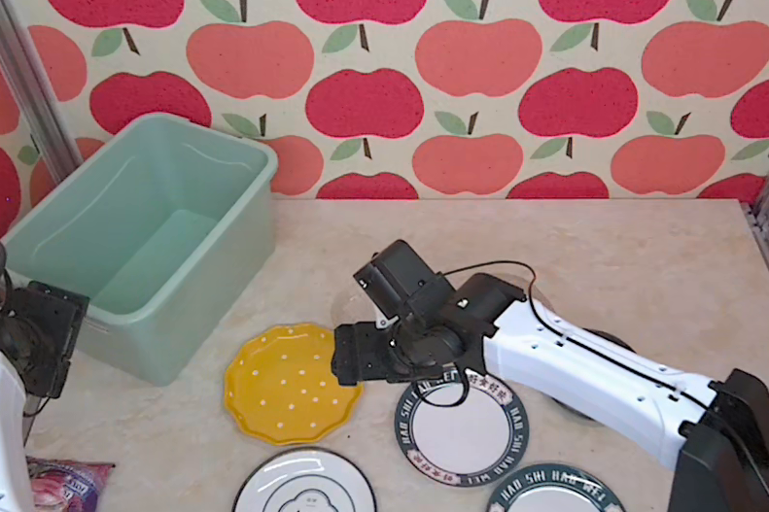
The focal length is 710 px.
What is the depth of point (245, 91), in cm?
110.2
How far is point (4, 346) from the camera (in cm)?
57.4
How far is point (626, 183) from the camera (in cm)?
124.9
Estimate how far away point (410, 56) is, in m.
1.067
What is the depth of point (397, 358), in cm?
74.2
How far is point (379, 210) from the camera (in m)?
1.234
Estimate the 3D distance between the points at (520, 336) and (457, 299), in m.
0.073
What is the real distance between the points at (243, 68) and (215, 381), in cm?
46.5
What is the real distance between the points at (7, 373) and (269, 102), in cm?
68.0
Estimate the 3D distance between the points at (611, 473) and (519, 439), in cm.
12.7
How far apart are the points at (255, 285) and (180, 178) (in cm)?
20.7
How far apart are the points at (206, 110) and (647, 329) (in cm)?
76.2
